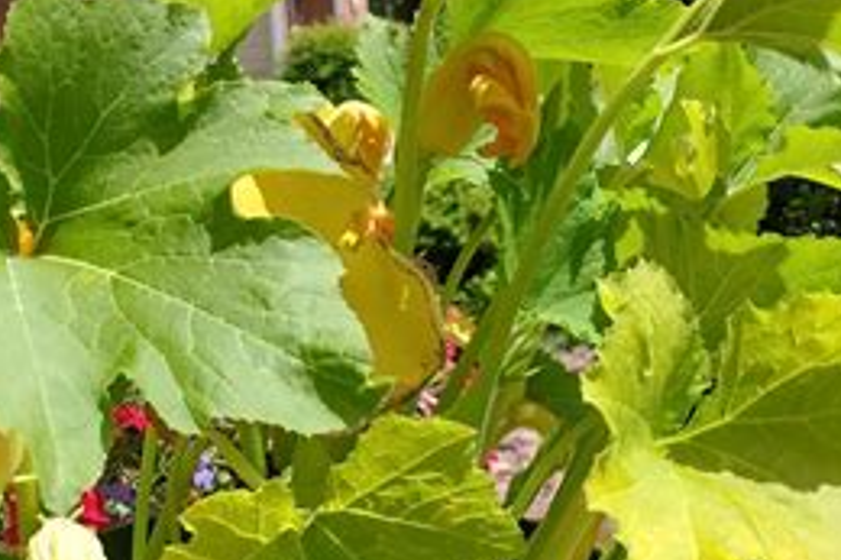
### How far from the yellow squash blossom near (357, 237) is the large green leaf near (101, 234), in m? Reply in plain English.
Estimated: 0.21m.

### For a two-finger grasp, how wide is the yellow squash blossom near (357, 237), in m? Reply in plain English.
Around 0.09m across.

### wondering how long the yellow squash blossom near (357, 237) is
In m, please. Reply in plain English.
That's around 0.17m.

